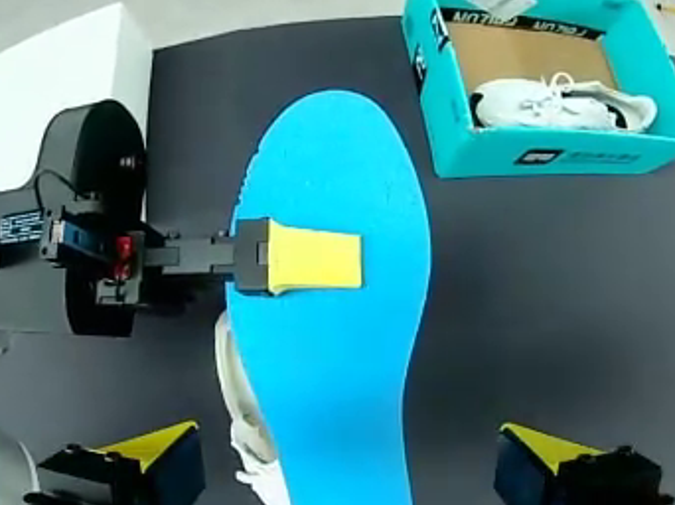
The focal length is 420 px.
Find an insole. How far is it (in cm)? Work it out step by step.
Location: (332, 168)
Edge pixels: (235, 335), (414, 345)
Size in the image = √((414 - 235)² + (345 - 335)²) = 179 px
True size ≈ 7.5 cm
Distance from the camera = focal length × true size / size in the image = 420 × 7.5 / 179 = 17.6 cm
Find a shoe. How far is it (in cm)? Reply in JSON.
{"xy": [512, 101], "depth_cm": 50.1}
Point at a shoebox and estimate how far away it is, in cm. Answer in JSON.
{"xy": [482, 22], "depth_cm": 57.1}
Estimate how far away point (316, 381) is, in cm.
16.9
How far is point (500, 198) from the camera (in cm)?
55.7
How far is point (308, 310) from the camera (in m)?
0.17
